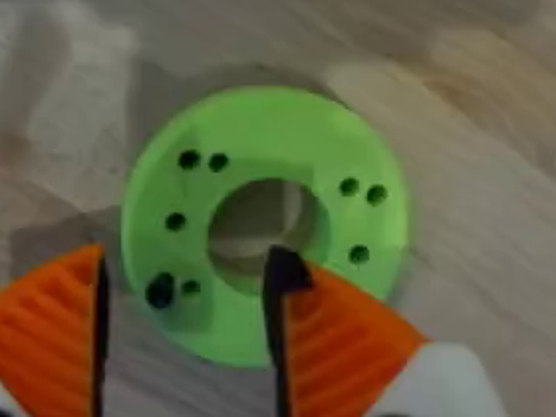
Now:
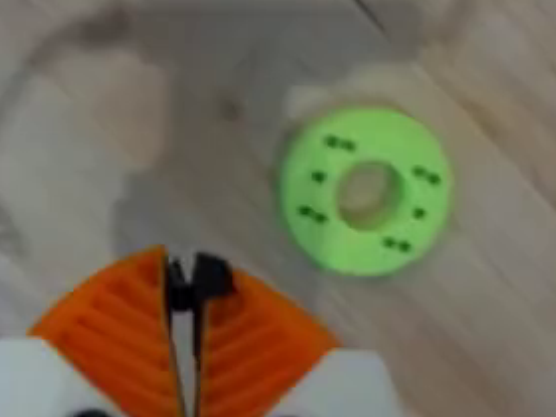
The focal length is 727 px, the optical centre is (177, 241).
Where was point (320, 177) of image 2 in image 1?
[180, 221]
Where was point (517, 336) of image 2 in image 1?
[551, 399]
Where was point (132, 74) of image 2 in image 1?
out of view
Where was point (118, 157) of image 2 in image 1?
out of view
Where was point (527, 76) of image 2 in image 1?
out of view
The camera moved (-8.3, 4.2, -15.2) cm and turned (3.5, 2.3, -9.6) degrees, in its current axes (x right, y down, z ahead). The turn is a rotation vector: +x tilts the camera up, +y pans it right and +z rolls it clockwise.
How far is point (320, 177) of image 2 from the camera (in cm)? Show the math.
Match in image 1: (180, 221)
Lens distortion: small
Without the rotation = (180, 221) rotated by (-3.5, -2.3, 9.6) degrees = (151, 264)
Parallax in x = 151 - 320 = -169 px
Pixels from centre = 151 - 177 = -26 px
Depth = (focal length * move right - pixels from centre * move ahead) / parallax = (727 * (-8.3) - (-26) * (-15.2)) / (-169) = (-6034.1 - 395.2) / (-169) = -6429.3 / (-169) = 38.0 cm
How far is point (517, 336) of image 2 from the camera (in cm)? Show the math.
Match in image 1: (551, 399)
Lens distortion: small
Without the rotation = (551, 399) rotated by (-3.5, -2.3, 9.6) degrees = (486, 501)
Parallax in y = 501 - 336 = 165 px
Pixels from centre = 501 - 241 = 260 px
Depth = (focal length * move down - pixels from centre * move ahead) / parallax = (727 * 4.2 - 260 * (-15.2)) / 165 = (3053.4 - (-3952)) / 165 = 7005.4 / 165 = 42.5 cm
